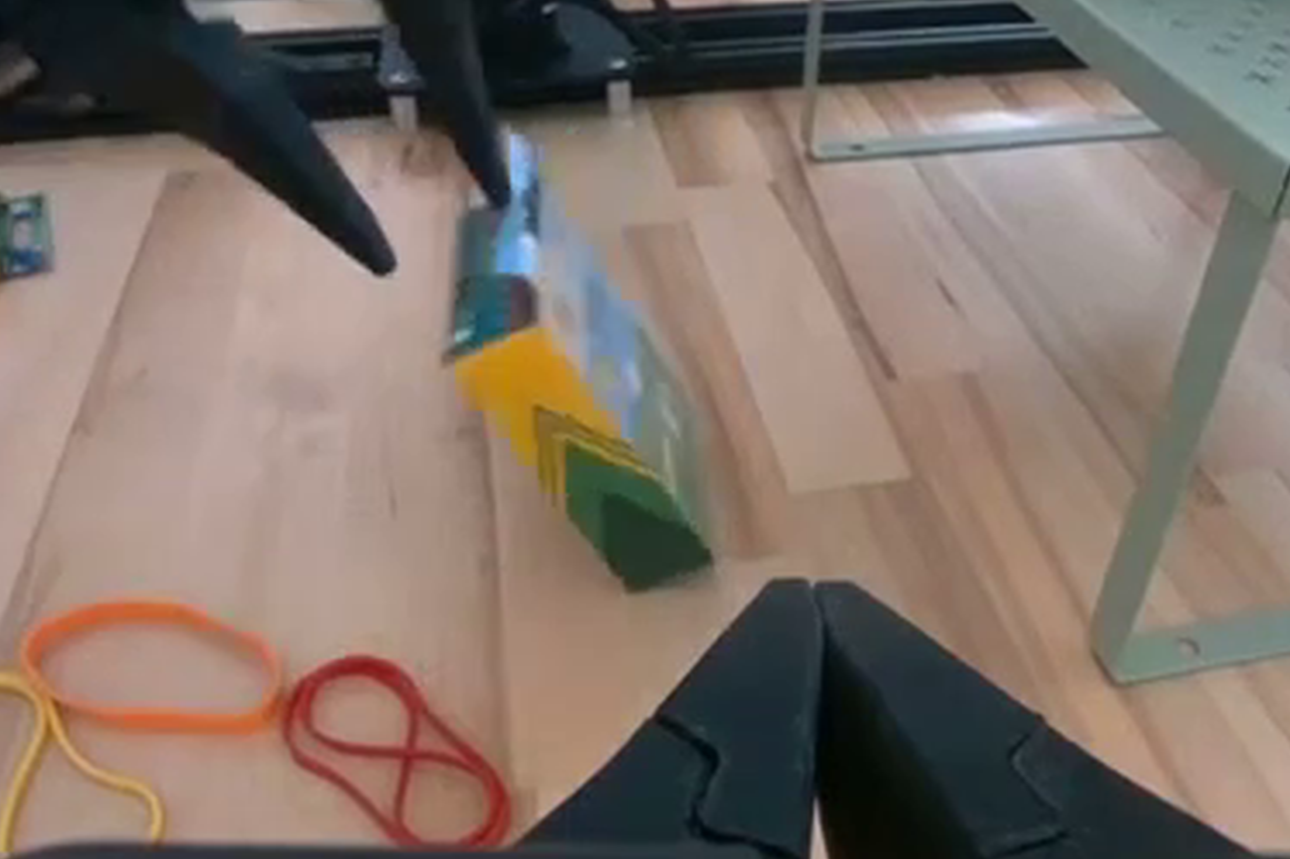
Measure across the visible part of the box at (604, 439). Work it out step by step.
Actual size ≈ 11.7 cm
Edges: (466, 217), (687, 571)
Size in pixels = sqrt((687 - 466)^2 + (571 - 217)^2) = 417 px
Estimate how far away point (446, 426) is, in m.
0.381
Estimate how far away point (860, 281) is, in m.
0.456
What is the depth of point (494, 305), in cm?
26.1
